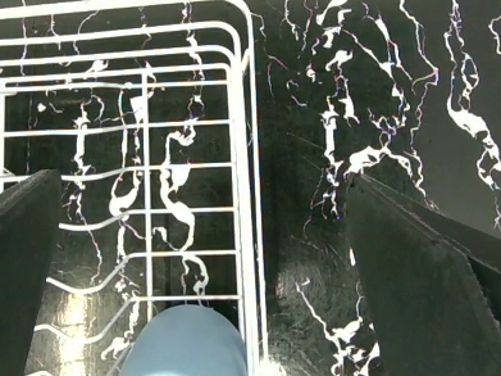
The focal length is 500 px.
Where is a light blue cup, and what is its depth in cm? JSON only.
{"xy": [181, 367], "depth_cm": 23.7}
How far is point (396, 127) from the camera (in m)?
0.368
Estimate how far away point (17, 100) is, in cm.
40.1
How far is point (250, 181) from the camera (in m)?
0.372
